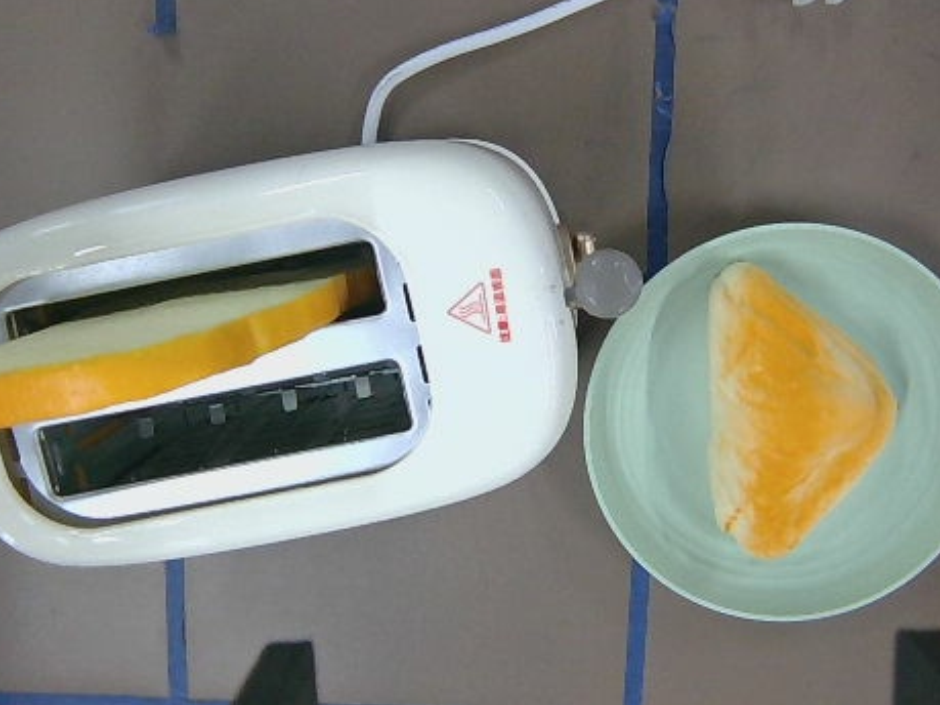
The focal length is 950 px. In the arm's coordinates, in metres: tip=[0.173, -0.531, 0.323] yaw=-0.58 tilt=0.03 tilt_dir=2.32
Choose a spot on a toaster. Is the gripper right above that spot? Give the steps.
Toaster: pixel (422, 402)
Going straight down, the gripper lands at: (571, 371)
Offset right in the image ≈ -0.053 m
Offset up in the image ≈ 0.014 m (measured parallel to the ground, though from here the point appears below the landing spot)
Image right, in the arm's axes = (cos(yaw), sin(yaw)) = (cos(-0.58), sin(-0.58)) = (0.836, -0.548)
Image up, in the arm's axes = (-sin(yaw), cos(yaw)) = (0.548, 0.836)
Move = offset right × image right + offset up × image up = -0.053 × (0.836, -0.548) + 0.014 × (0.548, 0.836) = (-0.037, 0.041) m
New position = tip + move = (0.173, -0.531) + (-0.037, 0.041) = (0.136, -0.490) m
Length of the move = √((-0.037)² + 0.041²) = 0.055 m
Lined up (within 0.02 m)? 0.055 ≥ 0.02, so no
